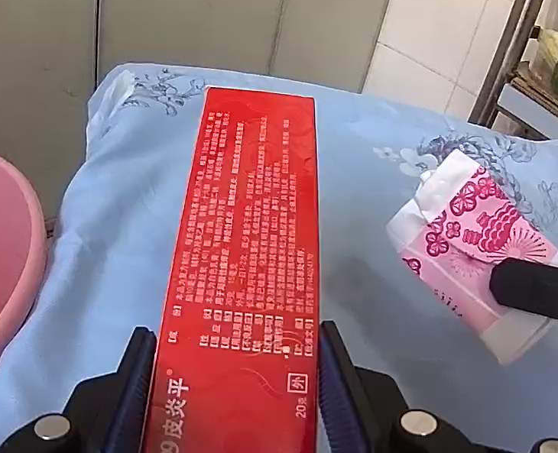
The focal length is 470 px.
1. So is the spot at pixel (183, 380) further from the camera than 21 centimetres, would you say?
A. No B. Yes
A
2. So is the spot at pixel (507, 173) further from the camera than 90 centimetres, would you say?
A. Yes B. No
B
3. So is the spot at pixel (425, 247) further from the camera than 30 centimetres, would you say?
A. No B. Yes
A
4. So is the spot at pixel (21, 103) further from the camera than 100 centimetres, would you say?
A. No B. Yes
A
